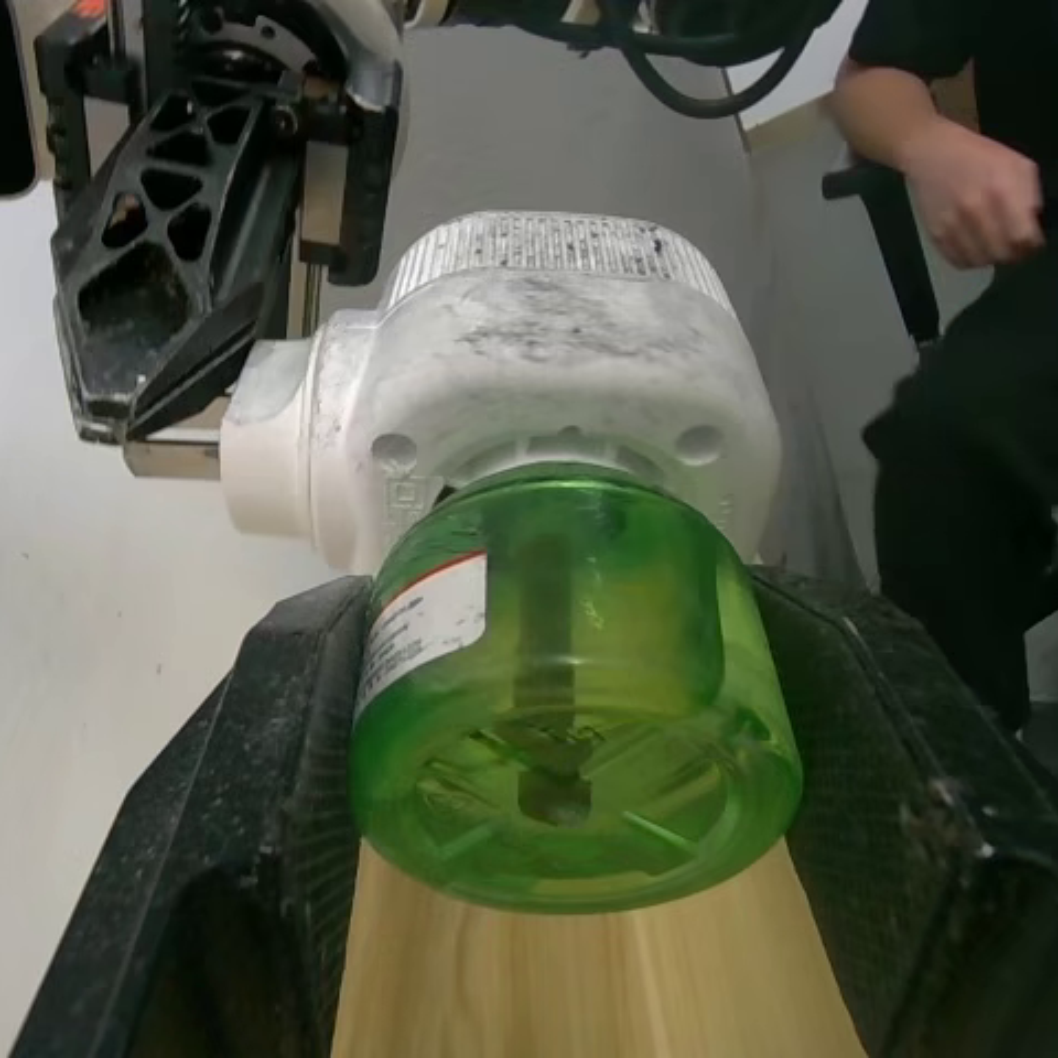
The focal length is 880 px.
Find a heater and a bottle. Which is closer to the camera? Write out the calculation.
Heater: at (532, 353), depth ≈ 9.2 cm
Bottle: at (554, 704), depth ≈ 6.7 cm
Comparison: 6.7 < 9.2
Answer: bottle
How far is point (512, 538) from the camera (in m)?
0.078
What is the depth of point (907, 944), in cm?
6.1
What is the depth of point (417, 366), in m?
0.098
